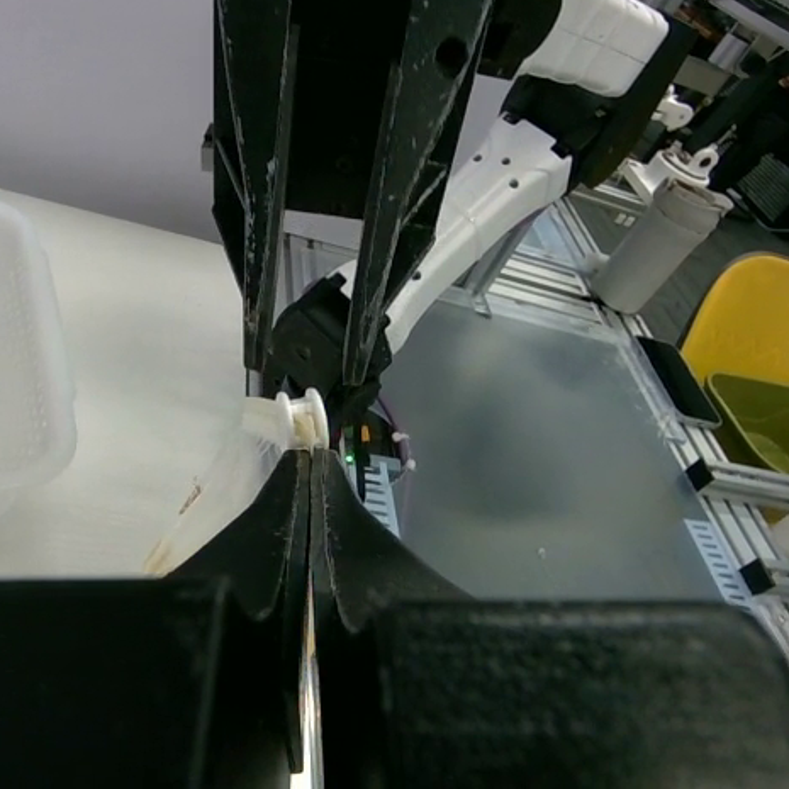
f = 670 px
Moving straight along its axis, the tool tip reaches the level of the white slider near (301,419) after 0.01 m.
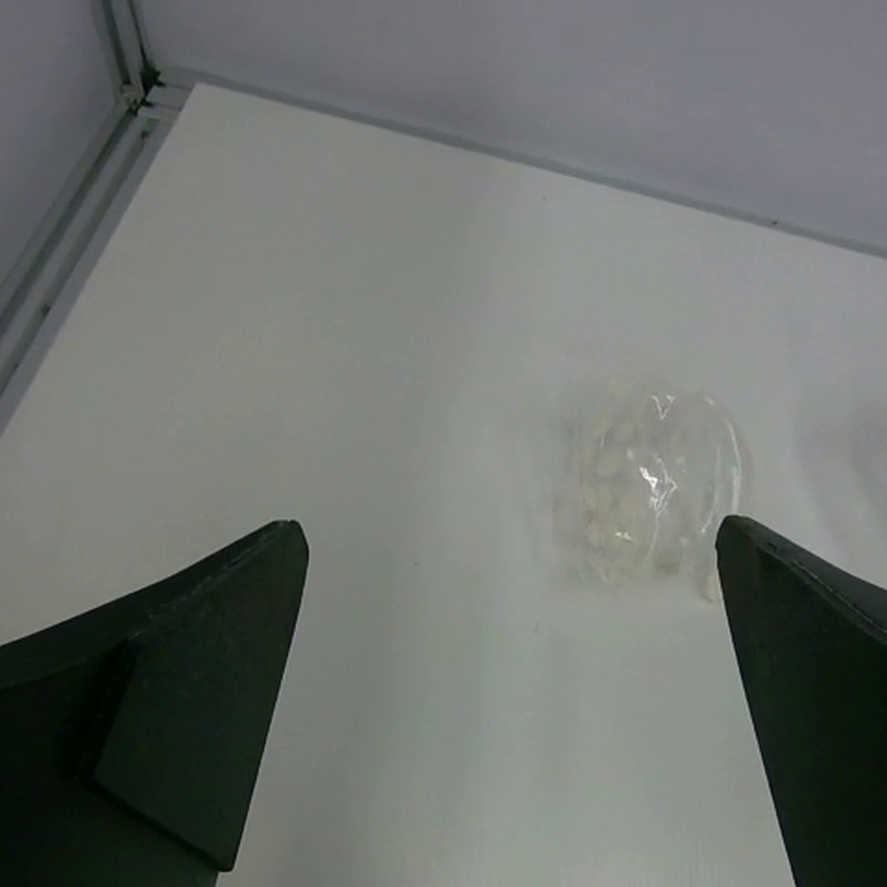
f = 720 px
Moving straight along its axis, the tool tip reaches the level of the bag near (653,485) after 0.23 m.
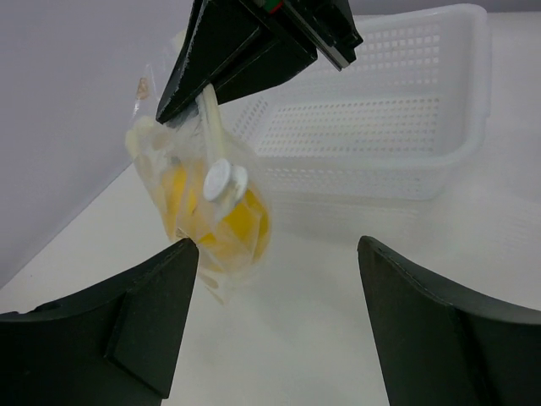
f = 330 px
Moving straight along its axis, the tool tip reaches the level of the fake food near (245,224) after 0.02 m.
